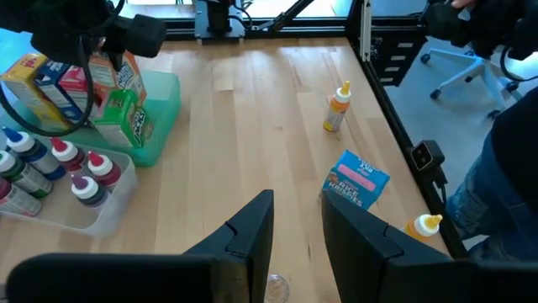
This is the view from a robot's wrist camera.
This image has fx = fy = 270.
How wide is the red-capped bottle near (105,169) where the fingers would close on it? Tell me briefly. Answer: About 3.2 cm.
How far off is the white cap near (8,161) from the red-capped bottle near (105,169)? Tell me briefly. Answer: Roughly 13.4 cm.
what length is the red-capped bottle near (105,169)
Answer in a sentence. Answer: I'd put the red-capped bottle near (105,169) at 5.0 cm.
